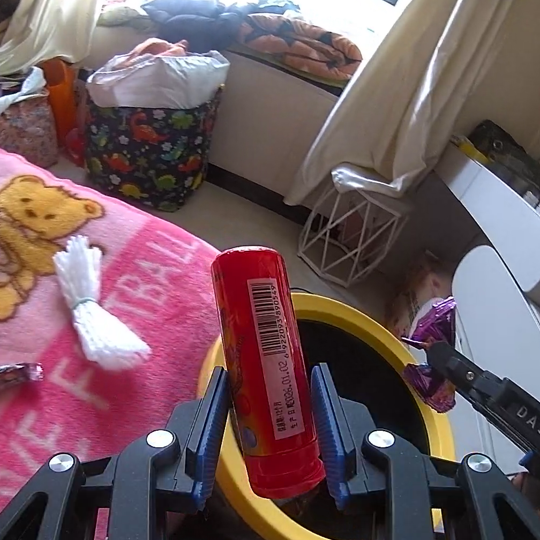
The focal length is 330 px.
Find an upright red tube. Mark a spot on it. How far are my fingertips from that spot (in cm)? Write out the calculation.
Where the fingertips would meet: at (266, 385), depth ≈ 13.1 cm
Upright red tube: at (264, 366), depth ≈ 10.8 cm
Forward = object depth - fingertip depth = 10.8 - 13.1 = -2.3 cm
Right of the fingertips ≈ 0.0 cm
Down from the fingertips ≈ -1.3 cm
Distance = √(forward² + right² + down²) = √((-2.3)² + 0.0² + (-1.3)²) = 2.6 cm
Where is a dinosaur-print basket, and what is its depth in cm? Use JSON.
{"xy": [149, 152], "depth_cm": 101.4}
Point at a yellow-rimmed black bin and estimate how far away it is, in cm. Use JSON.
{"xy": [360, 387], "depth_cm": 38.4}
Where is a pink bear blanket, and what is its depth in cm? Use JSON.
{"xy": [15, 259], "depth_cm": 26.0}
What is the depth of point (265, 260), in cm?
11.6
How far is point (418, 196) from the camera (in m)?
1.29
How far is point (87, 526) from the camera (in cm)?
5.6
